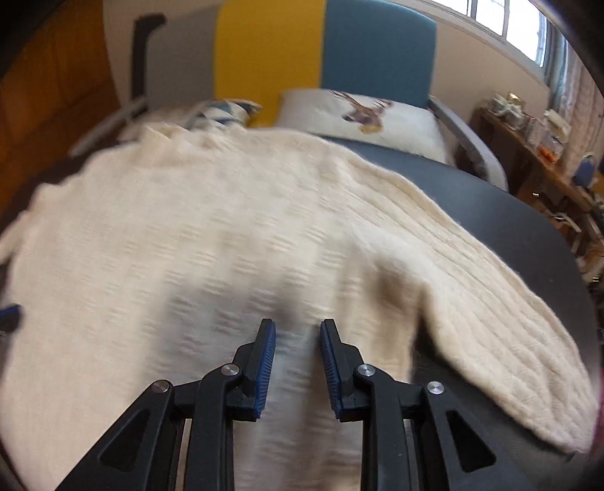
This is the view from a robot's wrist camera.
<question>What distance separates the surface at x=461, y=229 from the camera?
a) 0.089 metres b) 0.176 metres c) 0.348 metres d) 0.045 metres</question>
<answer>b) 0.176 metres</answer>
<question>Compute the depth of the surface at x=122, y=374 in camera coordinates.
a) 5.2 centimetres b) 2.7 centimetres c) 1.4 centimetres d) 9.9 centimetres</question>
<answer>d) 9.9 centimetres</answer>
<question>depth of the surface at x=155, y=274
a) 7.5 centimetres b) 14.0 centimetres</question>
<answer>b) 14.0 centimetres</answer>
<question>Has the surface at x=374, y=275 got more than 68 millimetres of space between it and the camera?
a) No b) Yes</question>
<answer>b) Yes</answer>
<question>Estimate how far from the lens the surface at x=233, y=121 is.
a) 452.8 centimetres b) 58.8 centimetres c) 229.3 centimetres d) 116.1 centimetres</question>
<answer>b) 58.8 centimetres</answer>
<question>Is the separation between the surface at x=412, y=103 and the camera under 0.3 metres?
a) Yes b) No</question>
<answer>b) No</answer>
